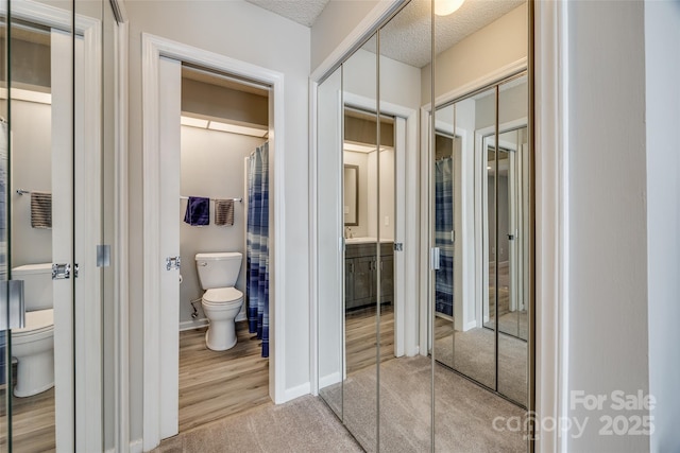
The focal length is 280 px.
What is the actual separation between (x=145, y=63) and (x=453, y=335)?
211cm

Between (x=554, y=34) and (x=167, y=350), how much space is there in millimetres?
2214

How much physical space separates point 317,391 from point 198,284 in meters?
2.03

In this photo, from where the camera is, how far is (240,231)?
3572 millimetres

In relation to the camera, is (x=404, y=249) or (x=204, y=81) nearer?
(x=404, y=249)

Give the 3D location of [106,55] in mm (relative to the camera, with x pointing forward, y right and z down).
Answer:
(1321, -1091, -800)

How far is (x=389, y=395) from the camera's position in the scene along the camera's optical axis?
1.53 meters

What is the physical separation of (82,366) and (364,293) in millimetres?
1355

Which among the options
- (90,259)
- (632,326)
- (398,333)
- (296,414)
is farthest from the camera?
(296,414)

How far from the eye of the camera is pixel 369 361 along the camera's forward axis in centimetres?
171

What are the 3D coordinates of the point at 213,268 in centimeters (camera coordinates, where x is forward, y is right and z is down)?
(316, -142, 48)

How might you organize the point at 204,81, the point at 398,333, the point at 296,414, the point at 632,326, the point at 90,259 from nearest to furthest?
the point at 632,326
the point at 90,259
the point at 398,333
the point at 296,414
the point at 204,81

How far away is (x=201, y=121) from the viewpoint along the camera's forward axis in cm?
316

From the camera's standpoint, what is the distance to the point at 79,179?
1094 mm

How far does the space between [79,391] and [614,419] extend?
171 centimetres

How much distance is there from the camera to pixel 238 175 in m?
3.56

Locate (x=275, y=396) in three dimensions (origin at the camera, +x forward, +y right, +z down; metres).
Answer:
(1.94, -0.44, 1.17)

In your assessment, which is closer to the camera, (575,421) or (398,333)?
(575,421)

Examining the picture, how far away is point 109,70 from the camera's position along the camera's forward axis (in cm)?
135

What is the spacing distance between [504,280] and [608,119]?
0.58m

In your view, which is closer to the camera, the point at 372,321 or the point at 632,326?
the point at 632,326

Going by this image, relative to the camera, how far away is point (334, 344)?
6.45ft

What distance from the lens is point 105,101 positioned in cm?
130
